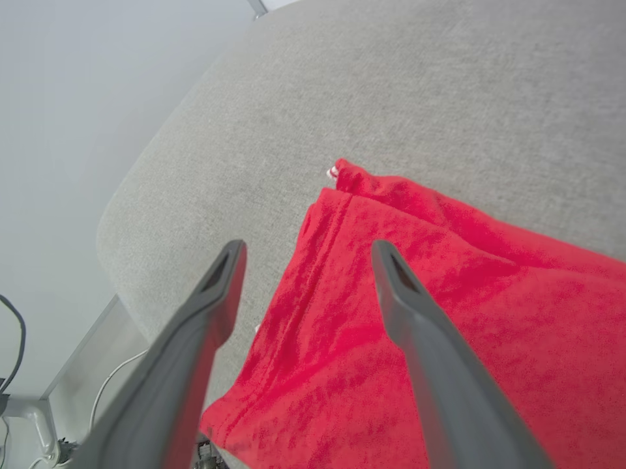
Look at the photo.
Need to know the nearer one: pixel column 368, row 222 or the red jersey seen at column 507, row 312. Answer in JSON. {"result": "red jersey seen at column 507, row 312"}
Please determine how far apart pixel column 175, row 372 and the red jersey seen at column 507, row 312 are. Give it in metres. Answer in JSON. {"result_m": 0.125}
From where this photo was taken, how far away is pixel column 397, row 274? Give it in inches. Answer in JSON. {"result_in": 3.6}
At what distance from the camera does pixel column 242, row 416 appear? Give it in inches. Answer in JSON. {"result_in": 6.1}
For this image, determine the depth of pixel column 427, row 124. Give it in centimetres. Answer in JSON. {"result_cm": 22.5}
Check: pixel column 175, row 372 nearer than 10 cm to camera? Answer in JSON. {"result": true}
